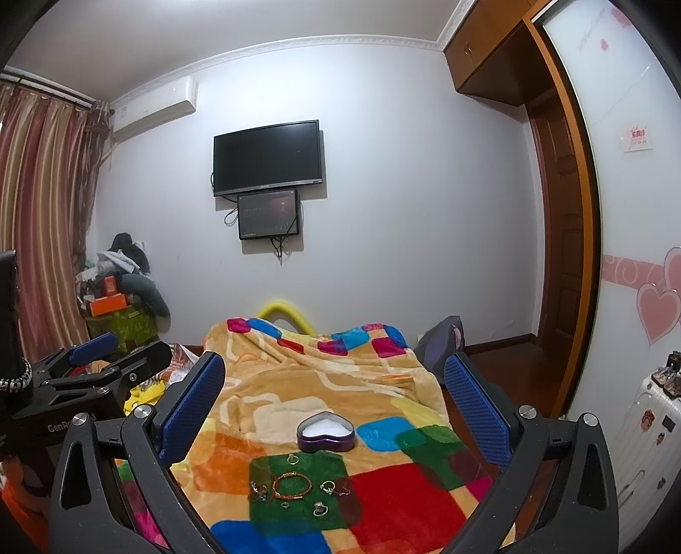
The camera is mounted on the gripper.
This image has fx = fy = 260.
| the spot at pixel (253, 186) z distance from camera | 151.1 cm. |
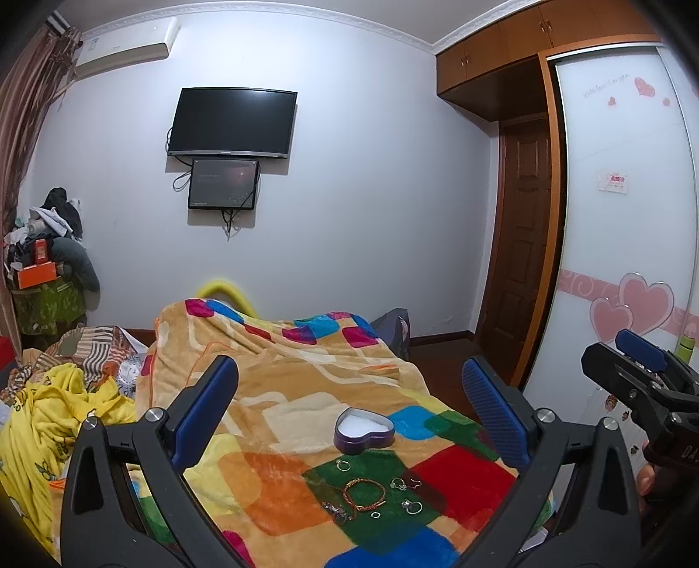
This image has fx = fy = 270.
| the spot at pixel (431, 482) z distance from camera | 29.4 cm. |
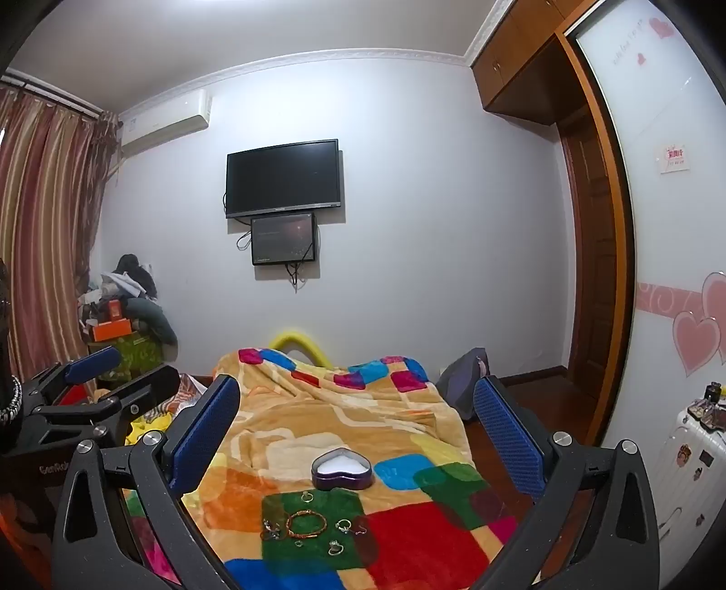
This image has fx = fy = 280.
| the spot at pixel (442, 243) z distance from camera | 163.9 cm. |
